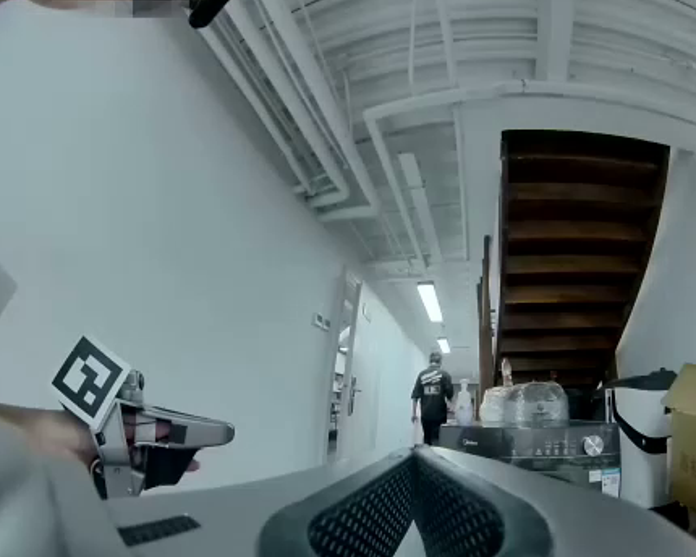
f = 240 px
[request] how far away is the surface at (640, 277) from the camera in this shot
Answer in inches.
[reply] 42.5 in
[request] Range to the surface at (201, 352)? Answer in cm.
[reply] 105.9 cm
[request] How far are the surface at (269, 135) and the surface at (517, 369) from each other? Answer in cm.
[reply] 281.8 cm
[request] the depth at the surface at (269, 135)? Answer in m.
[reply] 1.580 m
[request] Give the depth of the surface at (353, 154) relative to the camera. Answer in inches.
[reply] 57.1 in
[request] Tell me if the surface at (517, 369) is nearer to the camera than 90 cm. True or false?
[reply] False
